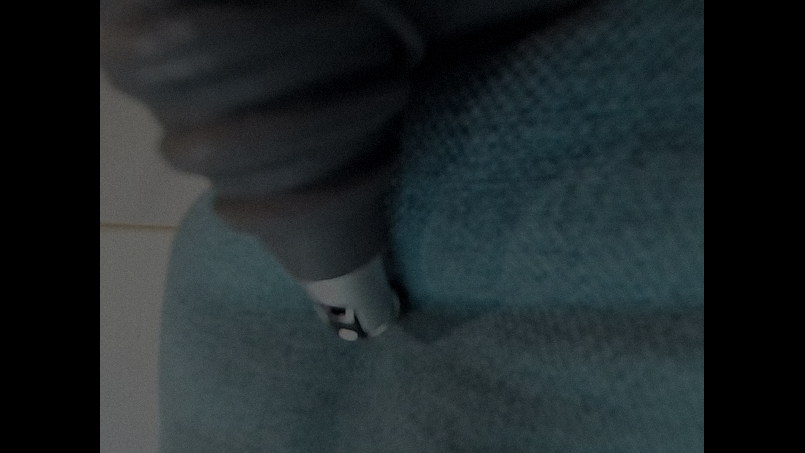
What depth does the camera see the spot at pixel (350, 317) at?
Measured from the camera, the spot at pixel (350, 317) is 7.5 cm away.
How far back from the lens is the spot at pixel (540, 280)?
Measured from the camera, the spot at pixel (540, 280) is 9.9 cm away.
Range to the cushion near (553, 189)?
Relative to the camera, the cushion near (553, 189) sits at a depth of 9.2 cm.
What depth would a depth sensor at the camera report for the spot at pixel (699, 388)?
By my estimate, the spot at pixel (699, 388) is 7.4 cm from the camera.
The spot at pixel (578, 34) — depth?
From the viewpoint of this photo, the spot at pixel (578, 34) is 8.2 cm away.
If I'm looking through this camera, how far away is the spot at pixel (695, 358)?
From the lens, the spot at pixel (695, 358) is about 7.5 cm away.
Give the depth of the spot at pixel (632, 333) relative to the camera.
The range from the camera to the spot at pixel (632, 333) is 7.5 cm.
